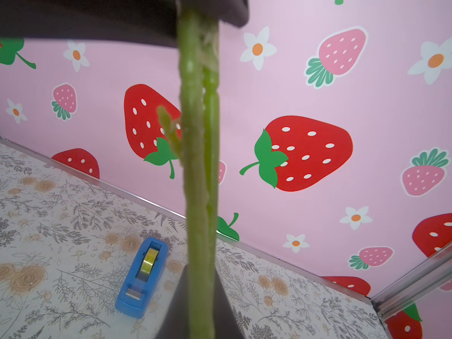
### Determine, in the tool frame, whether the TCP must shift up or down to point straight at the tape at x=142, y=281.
down

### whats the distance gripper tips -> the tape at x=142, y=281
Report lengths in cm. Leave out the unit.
30.8

